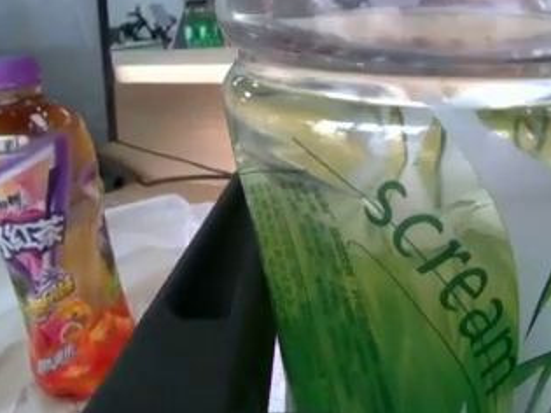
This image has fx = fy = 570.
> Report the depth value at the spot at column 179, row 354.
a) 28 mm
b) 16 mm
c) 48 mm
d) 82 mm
d)
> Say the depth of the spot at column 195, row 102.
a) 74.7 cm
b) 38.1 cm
a)
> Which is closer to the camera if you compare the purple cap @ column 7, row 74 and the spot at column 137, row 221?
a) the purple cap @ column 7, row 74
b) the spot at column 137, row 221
a)
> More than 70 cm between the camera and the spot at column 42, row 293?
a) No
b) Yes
a)
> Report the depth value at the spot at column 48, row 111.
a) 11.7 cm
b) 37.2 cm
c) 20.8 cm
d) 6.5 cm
b)
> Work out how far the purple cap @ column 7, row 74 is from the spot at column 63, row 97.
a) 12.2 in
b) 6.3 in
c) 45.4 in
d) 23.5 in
a)
